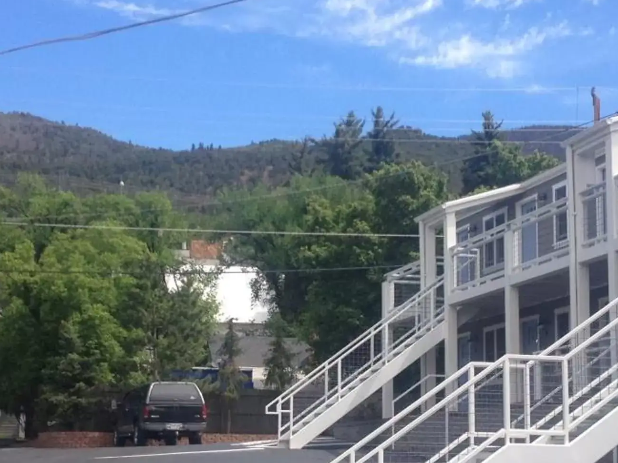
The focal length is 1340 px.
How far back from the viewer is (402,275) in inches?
1482

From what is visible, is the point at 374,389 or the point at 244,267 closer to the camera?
the point at 374,389

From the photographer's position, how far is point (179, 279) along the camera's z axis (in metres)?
50.9

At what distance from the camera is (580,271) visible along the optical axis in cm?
2505

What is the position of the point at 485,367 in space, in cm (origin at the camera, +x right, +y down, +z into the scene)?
(209, 162, 1588)

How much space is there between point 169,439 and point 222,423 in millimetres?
9334

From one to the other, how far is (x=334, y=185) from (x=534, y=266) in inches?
1671

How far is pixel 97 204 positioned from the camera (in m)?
62.6

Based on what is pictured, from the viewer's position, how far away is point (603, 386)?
697 inches

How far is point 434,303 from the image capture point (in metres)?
33.4

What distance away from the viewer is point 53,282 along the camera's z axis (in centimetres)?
5043

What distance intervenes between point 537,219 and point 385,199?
20647 millimetres

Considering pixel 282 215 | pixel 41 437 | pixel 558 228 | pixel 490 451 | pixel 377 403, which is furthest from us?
pixel 282 215

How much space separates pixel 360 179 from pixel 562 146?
168ft

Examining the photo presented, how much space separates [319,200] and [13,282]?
12.2 meters

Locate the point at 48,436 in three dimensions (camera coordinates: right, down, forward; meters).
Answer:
(-8.65, 6.83, 44.45)

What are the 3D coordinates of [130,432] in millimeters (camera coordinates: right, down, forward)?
(-5126, 5802, 38461)

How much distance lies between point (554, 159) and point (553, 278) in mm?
32242

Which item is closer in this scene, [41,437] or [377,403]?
[377,403]

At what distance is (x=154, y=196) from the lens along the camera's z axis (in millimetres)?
65576

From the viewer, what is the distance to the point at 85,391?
47924 mm

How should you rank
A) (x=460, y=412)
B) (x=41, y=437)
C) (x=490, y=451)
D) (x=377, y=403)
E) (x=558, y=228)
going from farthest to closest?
(x=41, y=437) > (x=377, y=403) > (x=558, y=228) > (x=460, y=412) > (x=490, y=451)

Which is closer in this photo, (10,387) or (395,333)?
(395,333)
